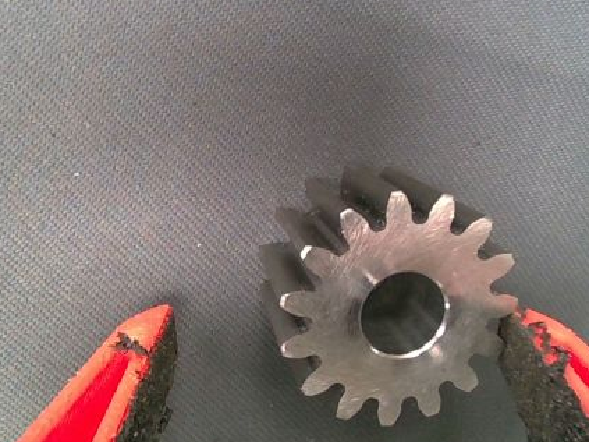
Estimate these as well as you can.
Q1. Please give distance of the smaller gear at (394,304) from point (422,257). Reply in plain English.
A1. Taking depth into account, the smaller gear at (394,304) and point (422,257) are 15 millimeters apart.

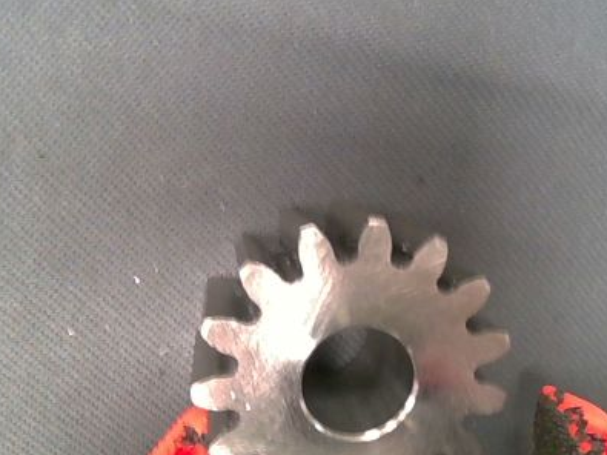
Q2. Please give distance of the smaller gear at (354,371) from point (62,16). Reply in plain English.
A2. Taking depth into account, the smaller gear at (354,371) and point (62,16) are 69 millimeters apart.

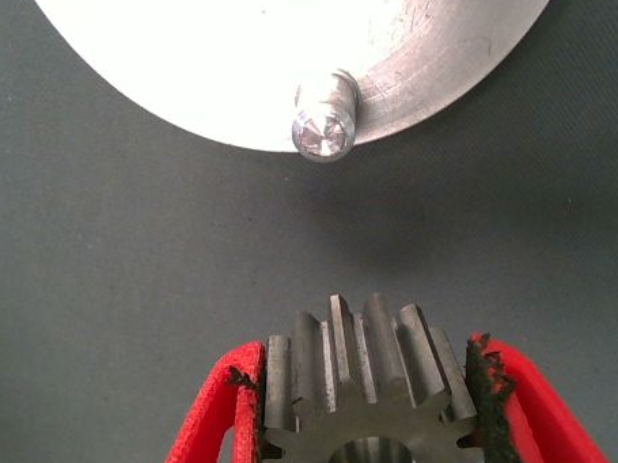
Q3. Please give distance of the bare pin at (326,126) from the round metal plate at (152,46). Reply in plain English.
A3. Taking depth into account, the bare pin at (326,126) and the round metal plate at (152,46) are 47 millimeters apart.

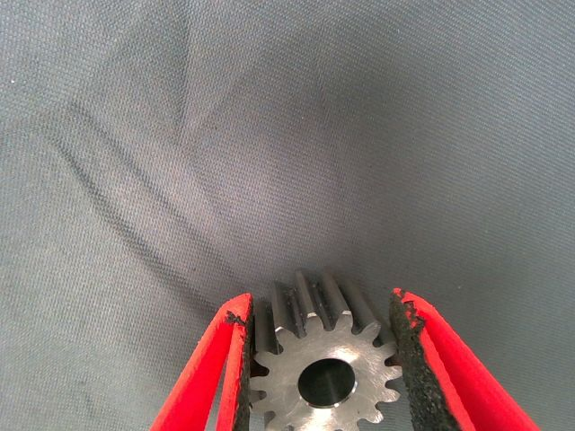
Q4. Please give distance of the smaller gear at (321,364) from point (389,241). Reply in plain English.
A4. Taking depth into account, the smaller gear at (321,364) and point (389,241) are 44 millimeters apart.

